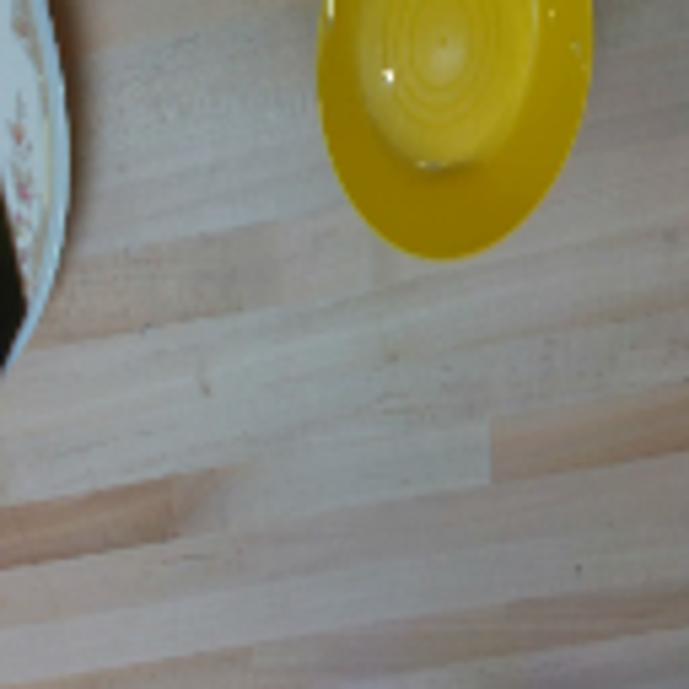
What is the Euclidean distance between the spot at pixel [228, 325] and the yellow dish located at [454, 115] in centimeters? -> 15 cm
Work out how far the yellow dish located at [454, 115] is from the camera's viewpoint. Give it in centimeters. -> 33 cm
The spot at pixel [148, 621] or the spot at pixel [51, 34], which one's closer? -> The spot at pixel [51, 34]
